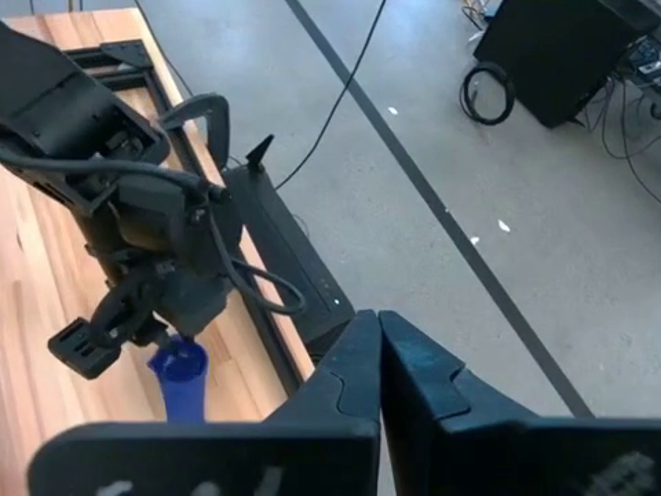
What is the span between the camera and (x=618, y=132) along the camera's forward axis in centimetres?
241.0

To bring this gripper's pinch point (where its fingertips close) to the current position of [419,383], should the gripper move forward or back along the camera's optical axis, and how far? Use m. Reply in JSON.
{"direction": "back", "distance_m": 0.038}

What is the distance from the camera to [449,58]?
2.436 meters

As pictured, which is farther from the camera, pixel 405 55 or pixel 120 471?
pixel 405 55

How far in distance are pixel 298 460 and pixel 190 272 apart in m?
0.306

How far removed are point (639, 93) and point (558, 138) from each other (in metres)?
0.775

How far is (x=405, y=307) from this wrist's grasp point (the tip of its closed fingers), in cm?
152.8

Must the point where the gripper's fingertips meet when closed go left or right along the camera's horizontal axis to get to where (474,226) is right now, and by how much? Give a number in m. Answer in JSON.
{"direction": "right", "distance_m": 0.584}

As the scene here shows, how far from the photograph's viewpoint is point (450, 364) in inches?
3.02

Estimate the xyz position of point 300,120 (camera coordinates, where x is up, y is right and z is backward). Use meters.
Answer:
(0.549, -0.127, -1.959)

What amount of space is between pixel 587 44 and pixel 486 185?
753 mm

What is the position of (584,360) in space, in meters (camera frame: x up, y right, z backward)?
(-0.417, 0.945, -1.656)

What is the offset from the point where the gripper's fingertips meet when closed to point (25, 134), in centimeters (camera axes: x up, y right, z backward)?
(8.9, -20.1, -17.3)

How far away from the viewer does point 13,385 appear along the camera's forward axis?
0.443 meters

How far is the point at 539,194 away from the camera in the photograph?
2047 millimetres

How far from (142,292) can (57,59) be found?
179 mm

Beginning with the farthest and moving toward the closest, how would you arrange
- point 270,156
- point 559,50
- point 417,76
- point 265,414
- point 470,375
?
1. point 417,76
2. point 559,50
3. point 270,156
4. point 265,414
5. point 470,375

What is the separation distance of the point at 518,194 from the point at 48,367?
77.12 inches

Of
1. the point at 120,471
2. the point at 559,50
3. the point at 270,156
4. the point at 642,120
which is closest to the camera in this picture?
the point at 120,471

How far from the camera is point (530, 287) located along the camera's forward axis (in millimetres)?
1770

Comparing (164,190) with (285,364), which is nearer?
(164,190)

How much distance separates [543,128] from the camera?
2298 mm

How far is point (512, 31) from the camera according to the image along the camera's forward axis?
7.196 feet

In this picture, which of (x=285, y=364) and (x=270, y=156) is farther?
(x=270, y=156)

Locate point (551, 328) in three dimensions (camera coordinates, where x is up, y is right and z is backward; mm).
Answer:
(-305, 836, -1692)

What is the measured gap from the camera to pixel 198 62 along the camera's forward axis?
2000 millimetres

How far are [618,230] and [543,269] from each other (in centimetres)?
52.9
